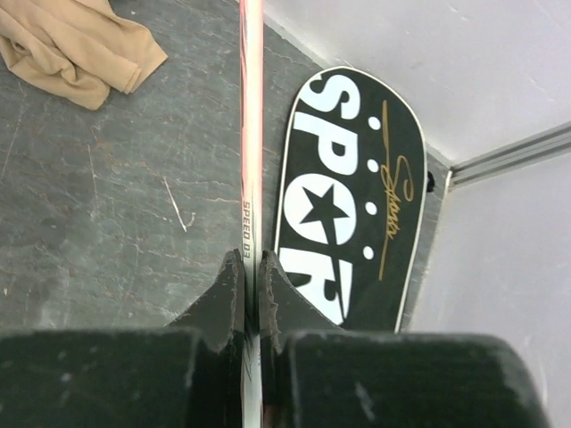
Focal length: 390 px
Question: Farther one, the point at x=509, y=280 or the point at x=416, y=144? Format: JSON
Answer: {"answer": "point at x=416, y=144"}

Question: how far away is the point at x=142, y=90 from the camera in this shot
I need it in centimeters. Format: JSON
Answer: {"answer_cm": 46}

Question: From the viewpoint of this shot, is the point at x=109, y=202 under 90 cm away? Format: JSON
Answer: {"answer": true}

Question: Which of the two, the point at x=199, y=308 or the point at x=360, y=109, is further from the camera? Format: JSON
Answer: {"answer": "point at x=360, y=109"}

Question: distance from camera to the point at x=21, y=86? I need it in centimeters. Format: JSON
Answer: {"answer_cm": 39}

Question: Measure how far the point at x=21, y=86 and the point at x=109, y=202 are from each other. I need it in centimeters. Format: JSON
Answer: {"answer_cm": 16}

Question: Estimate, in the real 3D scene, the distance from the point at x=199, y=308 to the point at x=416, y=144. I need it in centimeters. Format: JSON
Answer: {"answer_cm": 58}

